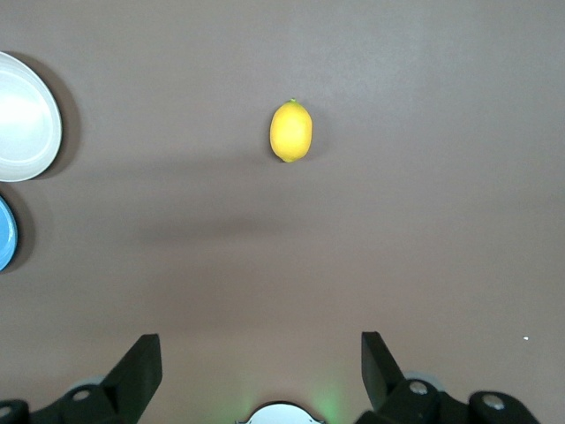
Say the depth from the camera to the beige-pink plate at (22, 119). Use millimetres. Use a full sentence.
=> The range from the camera to the beige-pink plate at (22, 119) is 538mm.
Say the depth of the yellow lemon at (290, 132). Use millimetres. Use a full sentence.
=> The range from the camera to the yellow lemon at (290, 132) is 489mm.
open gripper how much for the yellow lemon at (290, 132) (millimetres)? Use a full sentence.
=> The yellow lemon at (290, 132) has a width of 63mm.
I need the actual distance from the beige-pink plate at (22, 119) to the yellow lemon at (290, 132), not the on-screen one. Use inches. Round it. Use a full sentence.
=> The beige-pink plate at (22, 119) and the yellow lemon at (290, 132) sit about 17in from each other.
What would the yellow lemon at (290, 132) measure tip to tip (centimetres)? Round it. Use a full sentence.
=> The real-world length of the yellow lemon at (290, 132) comes to approximately 9cm.
